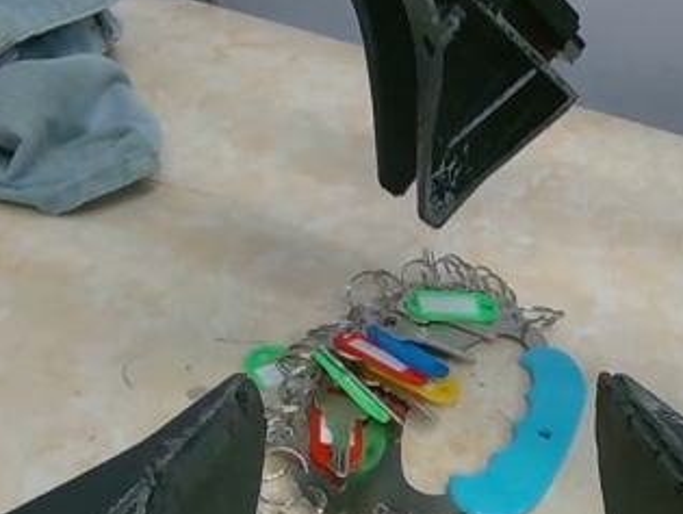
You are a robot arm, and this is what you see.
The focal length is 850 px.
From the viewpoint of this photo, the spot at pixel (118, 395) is 39 cm away.
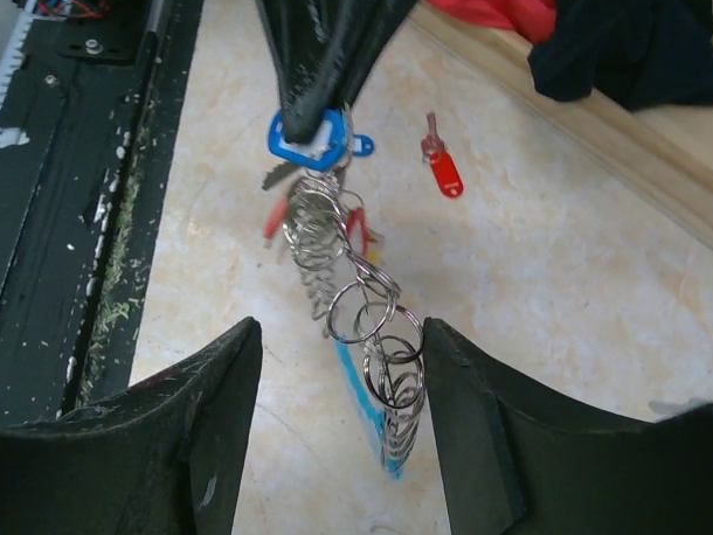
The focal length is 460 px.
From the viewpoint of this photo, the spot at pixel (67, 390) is 32 cm away.
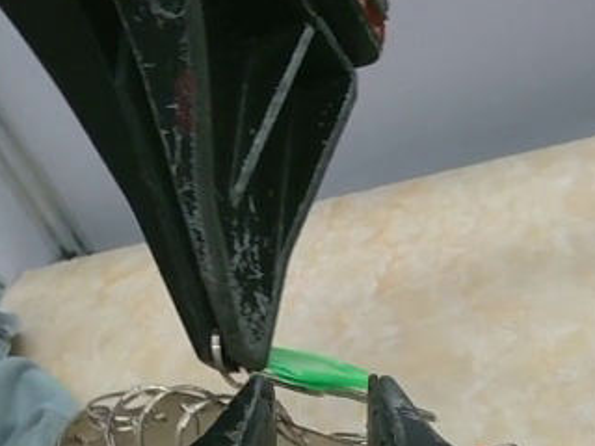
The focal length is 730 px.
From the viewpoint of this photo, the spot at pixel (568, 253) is 47 cm away.
